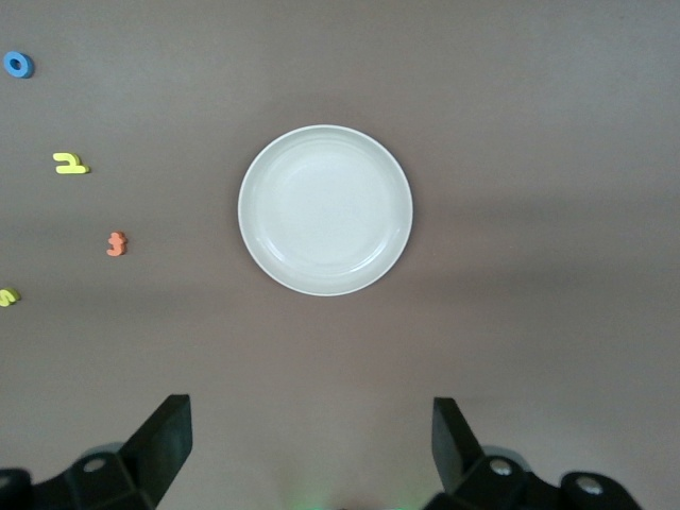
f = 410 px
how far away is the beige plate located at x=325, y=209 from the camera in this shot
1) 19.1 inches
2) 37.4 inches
1) 19.1 inches
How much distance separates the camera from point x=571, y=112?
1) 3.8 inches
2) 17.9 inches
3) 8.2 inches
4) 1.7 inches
2) 17.9 inches
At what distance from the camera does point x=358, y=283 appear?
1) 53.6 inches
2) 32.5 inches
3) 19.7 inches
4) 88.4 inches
3) 19.7 inches
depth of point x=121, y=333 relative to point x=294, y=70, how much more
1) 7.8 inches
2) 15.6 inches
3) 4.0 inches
3) 4.0 inches
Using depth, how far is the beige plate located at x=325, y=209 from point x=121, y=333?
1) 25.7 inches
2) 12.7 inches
2) 12.7 inches
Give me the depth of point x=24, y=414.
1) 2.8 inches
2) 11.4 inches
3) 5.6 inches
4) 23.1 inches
4) 23.1 inches
